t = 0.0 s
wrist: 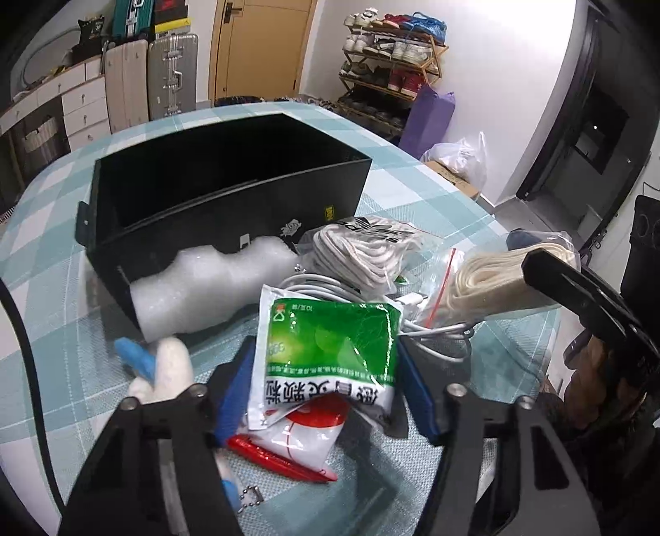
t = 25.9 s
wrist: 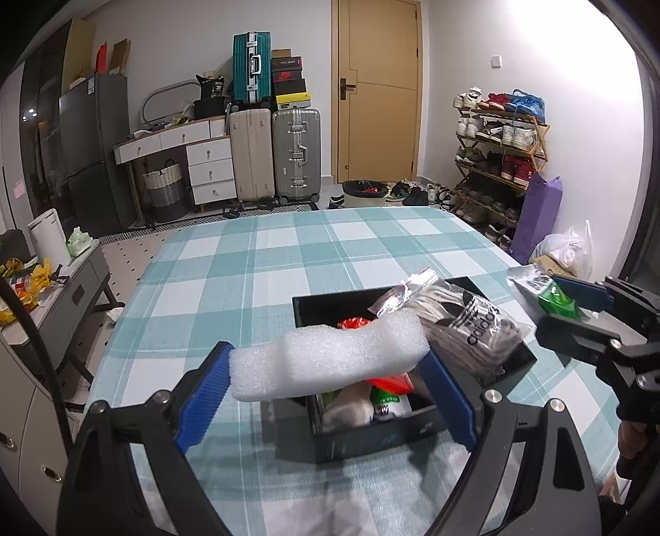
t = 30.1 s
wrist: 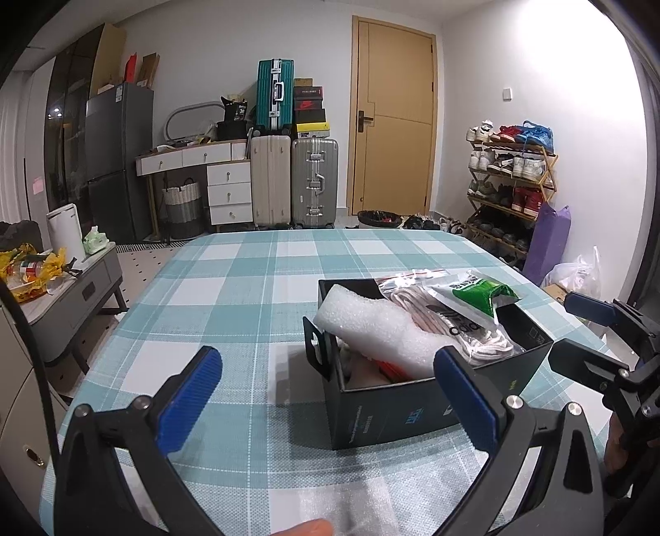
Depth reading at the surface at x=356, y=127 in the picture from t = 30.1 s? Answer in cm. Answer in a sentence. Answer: The distance from the camera to the surface at x=356, y=127 in the picture from t = 30.1 s is 208.2 centimetres.
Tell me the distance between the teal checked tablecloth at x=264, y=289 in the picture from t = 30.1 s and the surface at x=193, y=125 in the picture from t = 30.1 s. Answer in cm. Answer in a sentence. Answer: Measured in 3D, the distance from the teal checked tablecloth at x=264, y=289 in the picture from t = 30.1 s to the surface at x=193, y=125 in the picture from t = 30.1 s is 218.5 centimetres.
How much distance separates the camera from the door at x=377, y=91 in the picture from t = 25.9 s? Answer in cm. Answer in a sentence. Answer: The distance from the camera to the door at x=377, y=91 in the picture from t = 25.9 s is 189.7 centimetres.
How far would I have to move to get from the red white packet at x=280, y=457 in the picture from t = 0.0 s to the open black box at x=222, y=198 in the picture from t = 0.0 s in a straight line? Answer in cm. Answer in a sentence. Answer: The red white packet at x=280, y=457 in the picture from t = 0.0 s and the open black box at x=222, y=198 in the picture from t = 0.0 s are 12.1 centimetres apart.
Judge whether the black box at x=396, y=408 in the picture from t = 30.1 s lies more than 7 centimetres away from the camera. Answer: yes
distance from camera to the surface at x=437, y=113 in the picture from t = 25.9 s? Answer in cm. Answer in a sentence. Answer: The depth at the surface at x=437, y=113 in the picture from t = 25.9 s is 192.3 centimetres.
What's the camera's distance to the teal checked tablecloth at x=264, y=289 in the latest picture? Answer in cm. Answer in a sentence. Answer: The camera sees the teal checked tablecloth at x=264, y=289 in the latest picture at a depth of 34.2 centimetres.
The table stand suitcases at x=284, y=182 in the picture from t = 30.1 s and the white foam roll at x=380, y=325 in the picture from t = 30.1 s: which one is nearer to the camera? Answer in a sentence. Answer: Between the table stand suitcases at x=284, y=182 in the picture from t = 30.1 s and the white foam roll at x=380, y=325 in the picture from t = 30.1 s, the one more in the foreground is the white foam roll.
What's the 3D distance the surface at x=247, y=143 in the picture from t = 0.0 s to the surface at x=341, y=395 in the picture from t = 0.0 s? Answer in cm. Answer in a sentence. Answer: The surface at x=341, y=395 in the picture from t = 0.0 s lies at a distance from the surface at x=247, y=143 in the picture from t = 0.0 s of about 21.1 centimetres.
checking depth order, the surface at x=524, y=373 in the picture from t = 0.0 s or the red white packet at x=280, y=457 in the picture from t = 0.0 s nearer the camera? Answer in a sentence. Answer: Comparing the surface at x=524, y=373 in the picture from t = 0.0 s with the red white packet at x=280, y=457 in the picture from t = 0.0 s, the nearer to the camera is the red white packet at x=280, y=457 in the picture from t = 0.0 s.
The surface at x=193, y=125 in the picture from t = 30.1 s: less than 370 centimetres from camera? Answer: yes
